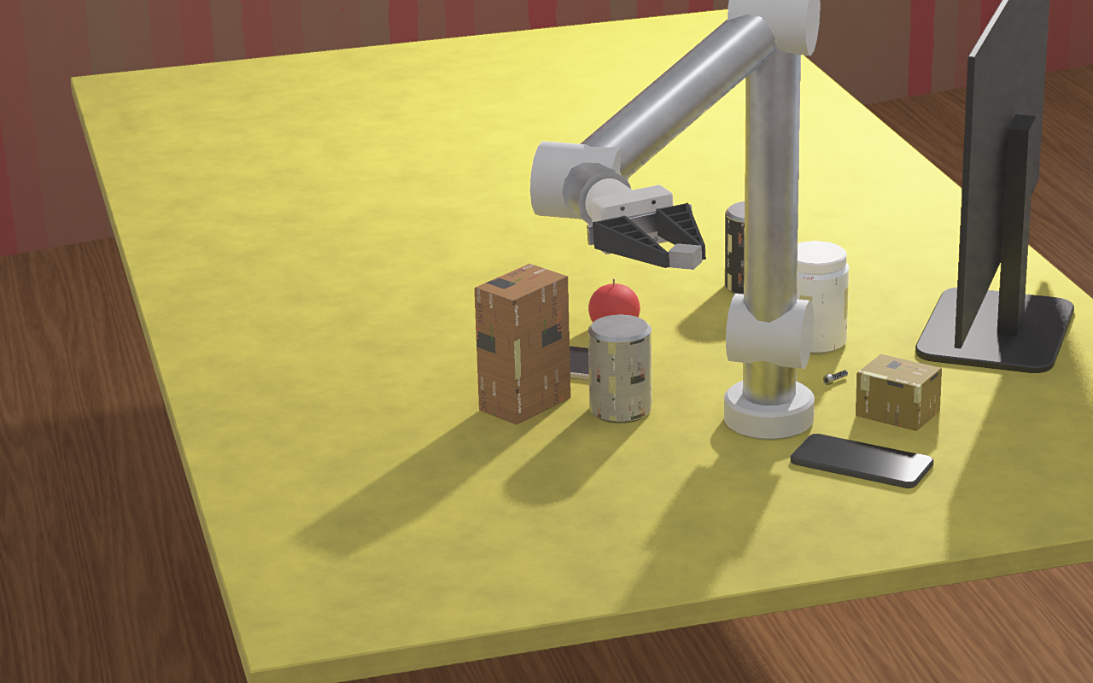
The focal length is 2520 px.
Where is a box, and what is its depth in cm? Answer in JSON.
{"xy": [523, 343], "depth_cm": 292.1}
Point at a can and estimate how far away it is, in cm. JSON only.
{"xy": [620, 369], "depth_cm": 291.8}
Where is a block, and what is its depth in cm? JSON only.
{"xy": [685, 256], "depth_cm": 242.2}
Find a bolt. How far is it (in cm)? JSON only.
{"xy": [835, 376], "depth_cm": 303.3}
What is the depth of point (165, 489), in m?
4.797
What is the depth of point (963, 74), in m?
6.820
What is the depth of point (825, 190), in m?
3.623
